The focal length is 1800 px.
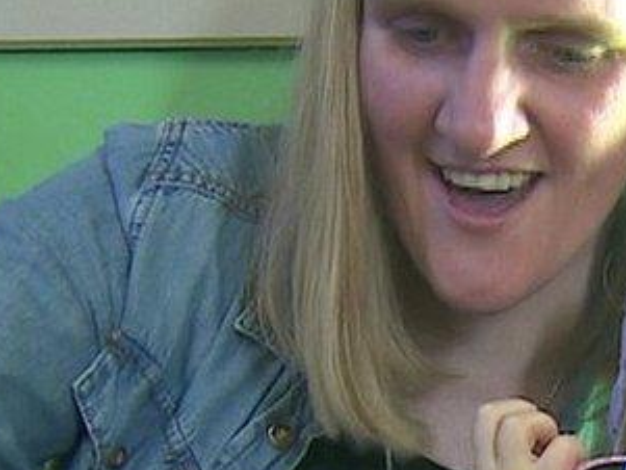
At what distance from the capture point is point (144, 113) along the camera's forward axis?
1185 millimetres

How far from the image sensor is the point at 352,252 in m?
0.95

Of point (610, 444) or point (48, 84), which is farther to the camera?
point (48, 84)

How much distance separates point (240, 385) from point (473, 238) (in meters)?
0.16

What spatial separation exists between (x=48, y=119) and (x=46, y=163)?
30 mm

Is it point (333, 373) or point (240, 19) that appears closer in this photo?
point (333, 373)

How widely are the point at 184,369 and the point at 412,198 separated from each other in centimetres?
16

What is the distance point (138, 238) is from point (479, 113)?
0.72ft

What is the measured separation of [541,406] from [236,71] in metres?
0.32

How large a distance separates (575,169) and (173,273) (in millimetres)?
228

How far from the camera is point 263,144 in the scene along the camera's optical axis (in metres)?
1.05

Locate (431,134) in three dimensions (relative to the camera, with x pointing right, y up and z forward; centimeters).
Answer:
(6, 5, 93)

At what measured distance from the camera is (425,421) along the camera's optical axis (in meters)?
0.98

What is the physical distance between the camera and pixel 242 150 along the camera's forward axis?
1.04 meters

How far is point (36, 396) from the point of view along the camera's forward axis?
3.16 feet

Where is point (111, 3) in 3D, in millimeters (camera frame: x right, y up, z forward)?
(-132, 151, 1172)

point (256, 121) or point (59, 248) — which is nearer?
point (59, 248)

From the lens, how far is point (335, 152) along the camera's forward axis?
951mm

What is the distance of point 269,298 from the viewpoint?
98 centimetres

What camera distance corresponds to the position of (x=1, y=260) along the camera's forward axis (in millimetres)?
962

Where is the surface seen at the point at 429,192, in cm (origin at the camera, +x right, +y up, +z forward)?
(6, 2, 94)
